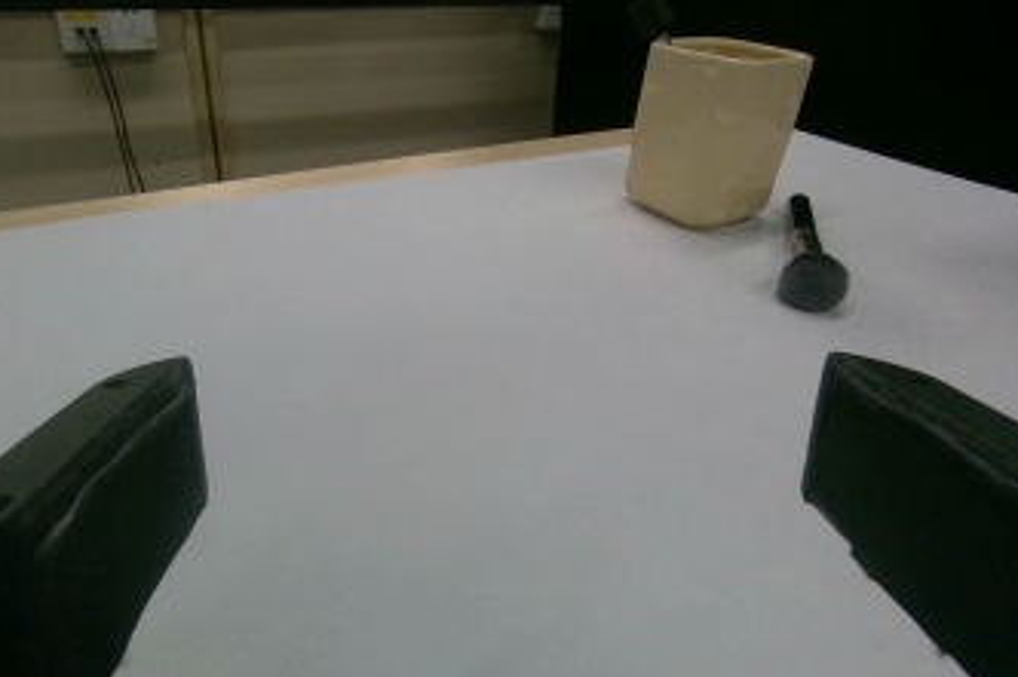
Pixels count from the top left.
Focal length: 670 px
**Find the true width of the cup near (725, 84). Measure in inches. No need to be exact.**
Around 4 inches.

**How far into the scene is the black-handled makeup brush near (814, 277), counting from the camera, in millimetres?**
Around 348 millimetres.

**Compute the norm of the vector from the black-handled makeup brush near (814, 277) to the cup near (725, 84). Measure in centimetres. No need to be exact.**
Around 13 centimetres.

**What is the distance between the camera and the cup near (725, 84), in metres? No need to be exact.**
Around 0.39 metres.

